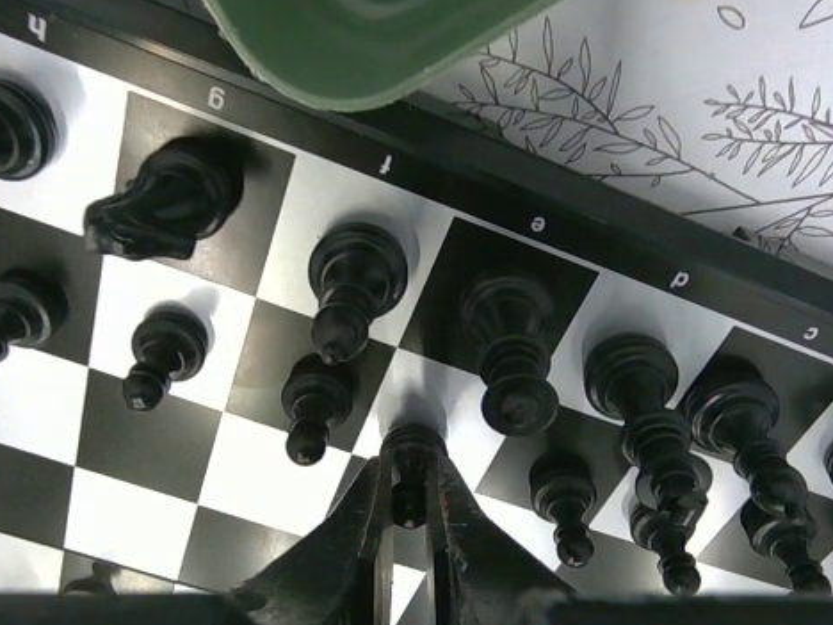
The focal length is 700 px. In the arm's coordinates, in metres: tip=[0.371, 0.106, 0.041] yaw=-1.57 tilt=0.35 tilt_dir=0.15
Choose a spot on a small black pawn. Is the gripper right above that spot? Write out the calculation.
Small black pawn: pixel (410, 446)
Going straight down, the gripper lands at: (407, 472)
Gap right in the picture ≈ 0.000 m
Gap up in the picture ≈ 0.003 m
Picture right, in the arm's axes = (cos(yaw), sin(yaw)) = (cos(-1.57), sin(-1.57)) = (0.001, -1.000)
Picture up, in the arm's axes = (-sin(yaw), cos(yaw)) = (1.000, 0.001)
Move = gap right × picture right + gap up × picture up = 0.000 × (0.001, -1.000) + 0.003 × (1.000, 0.001) = (0.003, 0.000) m
Target = tip + move = (0.371, 0.106) + (0.003, 0.000) = (0.374, 0.106) m
Length of the move = √(0.003² + 0.000²) = 0.003 m
Lined up (within 0.02 m)? 0.003 < 0.02, so yes
